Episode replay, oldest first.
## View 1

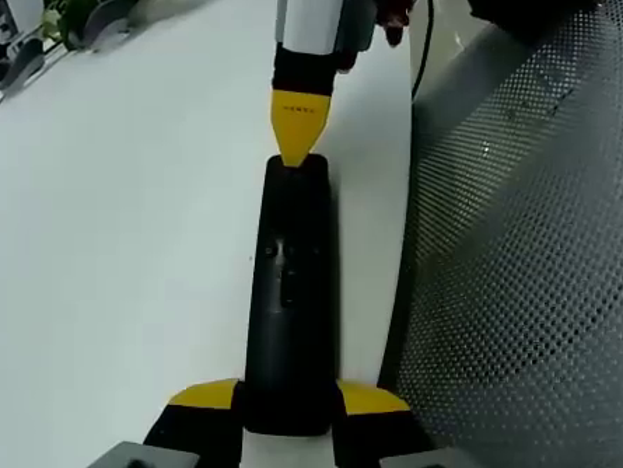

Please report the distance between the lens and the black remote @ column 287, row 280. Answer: Roughly 0.125 m
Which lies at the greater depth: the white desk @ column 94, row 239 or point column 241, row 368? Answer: The white desk @ column 94, row 239
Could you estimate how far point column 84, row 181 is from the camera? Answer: Roughly 0.182 m
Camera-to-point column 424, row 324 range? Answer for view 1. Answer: Roughly 0.139 m
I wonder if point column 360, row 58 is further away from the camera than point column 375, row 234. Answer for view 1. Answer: Yes
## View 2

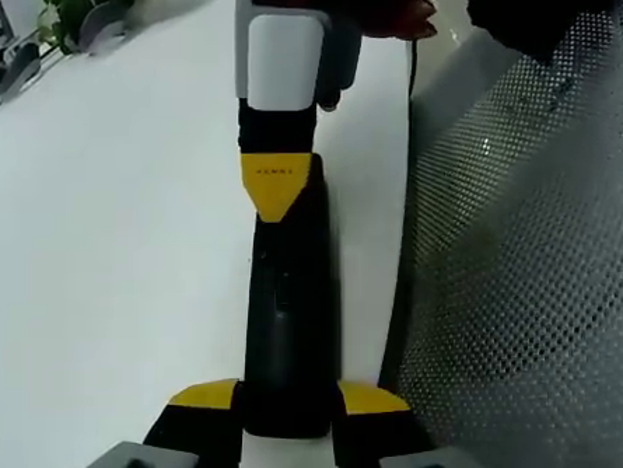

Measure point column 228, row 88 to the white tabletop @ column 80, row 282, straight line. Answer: Roughly 0.199 m
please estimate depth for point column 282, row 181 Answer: Roughly 0.113 m
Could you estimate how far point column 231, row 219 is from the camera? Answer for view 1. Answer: Roughly 0.167 m
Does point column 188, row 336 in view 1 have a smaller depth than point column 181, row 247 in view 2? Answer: Yes
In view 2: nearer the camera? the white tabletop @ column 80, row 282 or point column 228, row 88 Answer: The white tabletop @ column 80, row 282
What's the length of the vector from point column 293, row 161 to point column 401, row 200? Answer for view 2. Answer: Roughly 0.092 m
